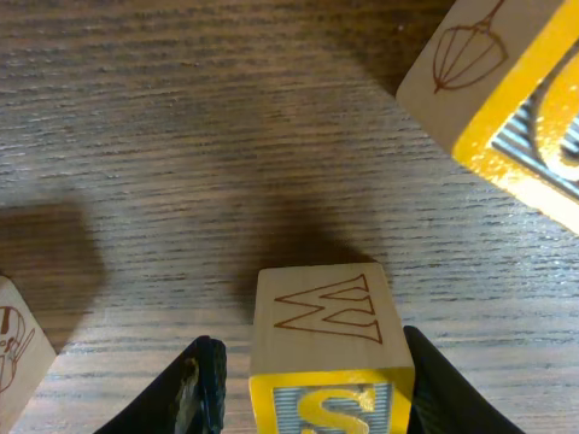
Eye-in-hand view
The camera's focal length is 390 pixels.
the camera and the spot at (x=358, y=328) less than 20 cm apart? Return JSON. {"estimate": true}
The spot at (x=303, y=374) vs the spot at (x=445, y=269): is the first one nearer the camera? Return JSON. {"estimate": true}
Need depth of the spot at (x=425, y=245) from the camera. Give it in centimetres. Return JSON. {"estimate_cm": 9.1}
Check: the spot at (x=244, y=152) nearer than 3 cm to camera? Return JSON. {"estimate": false}
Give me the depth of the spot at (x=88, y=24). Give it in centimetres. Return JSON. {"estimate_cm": 6.8}
